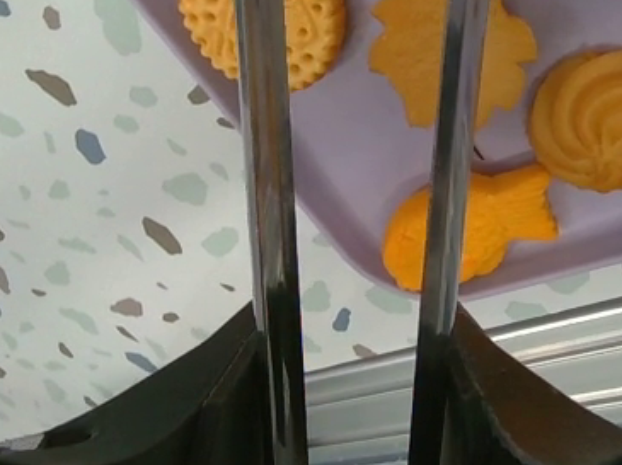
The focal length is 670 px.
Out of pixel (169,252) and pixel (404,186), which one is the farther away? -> Pixel (169,252)
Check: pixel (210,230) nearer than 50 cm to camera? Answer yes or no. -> Yes
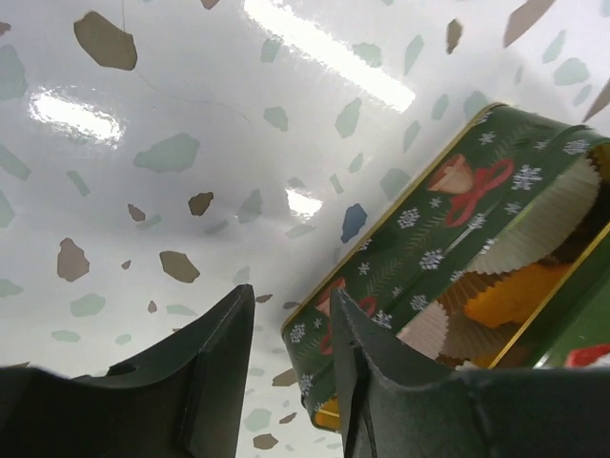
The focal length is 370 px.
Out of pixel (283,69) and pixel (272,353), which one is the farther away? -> Pixel (272,353)
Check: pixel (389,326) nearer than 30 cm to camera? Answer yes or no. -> Yes
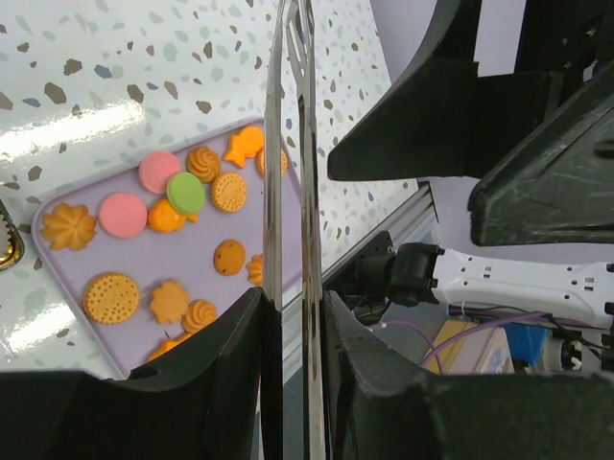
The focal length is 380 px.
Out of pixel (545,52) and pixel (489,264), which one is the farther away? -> Pixel (489,264)
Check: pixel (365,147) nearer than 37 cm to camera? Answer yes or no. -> Yes
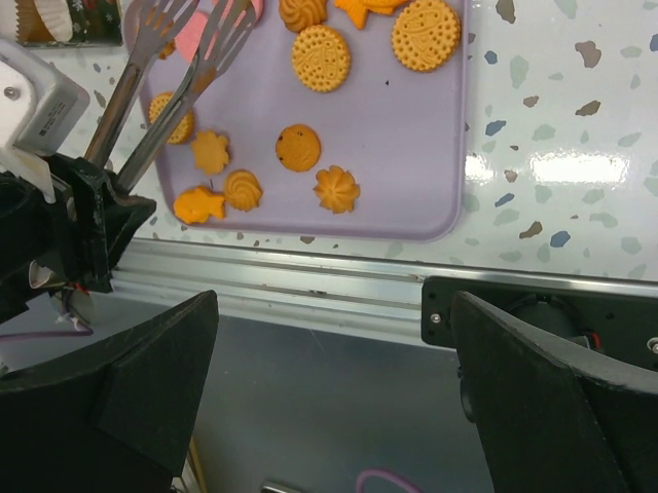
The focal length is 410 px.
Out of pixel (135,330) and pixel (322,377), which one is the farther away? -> Pixel (322,377)
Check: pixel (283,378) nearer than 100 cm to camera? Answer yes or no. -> Yes
